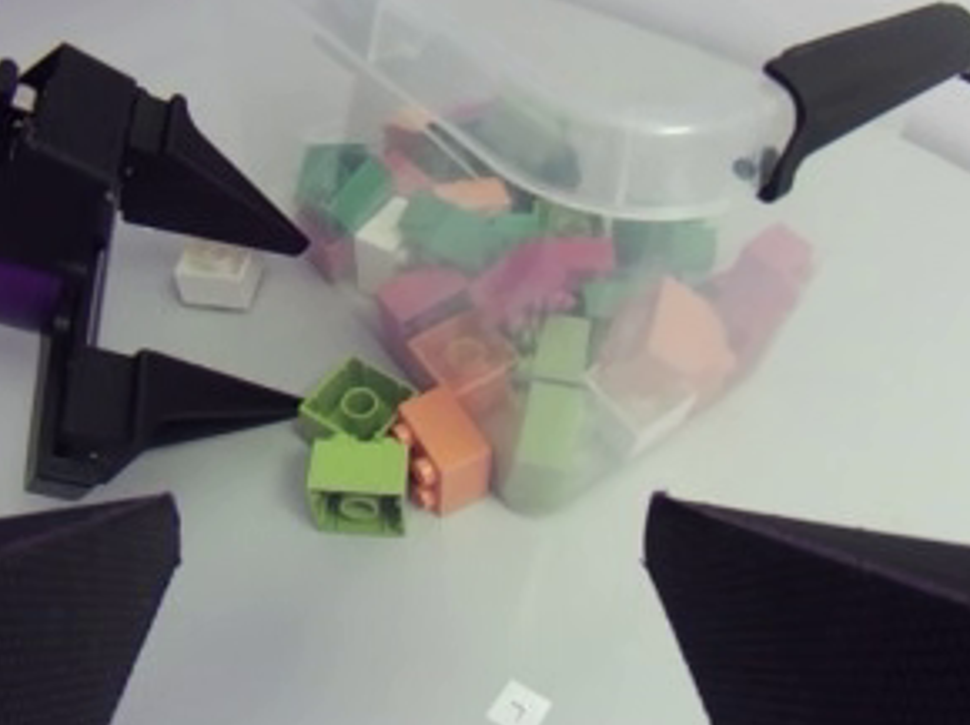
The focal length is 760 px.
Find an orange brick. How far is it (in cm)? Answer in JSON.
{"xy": [446, 446], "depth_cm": 25.3}
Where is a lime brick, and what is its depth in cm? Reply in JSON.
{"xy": [359, 482], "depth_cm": 24.0}
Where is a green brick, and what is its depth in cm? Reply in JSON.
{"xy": [359, 402], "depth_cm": 27.5}
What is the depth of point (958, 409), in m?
0.287
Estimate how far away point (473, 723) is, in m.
0.212
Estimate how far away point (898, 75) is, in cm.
13.5
